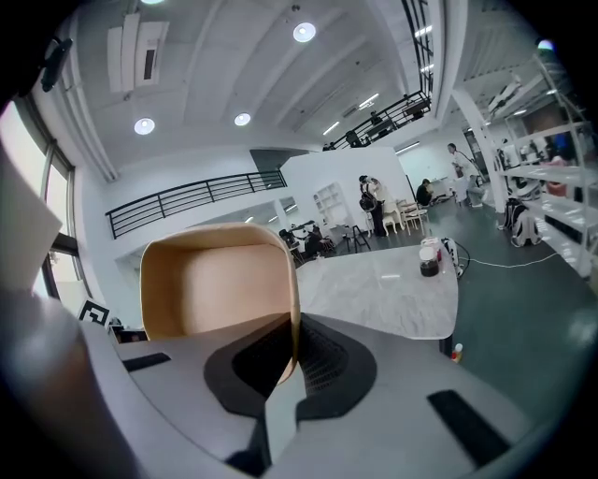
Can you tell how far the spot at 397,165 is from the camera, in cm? 291 centimeters
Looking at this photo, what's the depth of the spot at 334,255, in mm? 3613 millimeters
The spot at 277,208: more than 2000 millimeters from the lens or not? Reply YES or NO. YES
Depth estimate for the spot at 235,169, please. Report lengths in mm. 4558 millimeters
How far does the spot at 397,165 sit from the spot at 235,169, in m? 5.12 meters
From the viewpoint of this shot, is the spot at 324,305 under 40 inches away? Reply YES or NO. YES
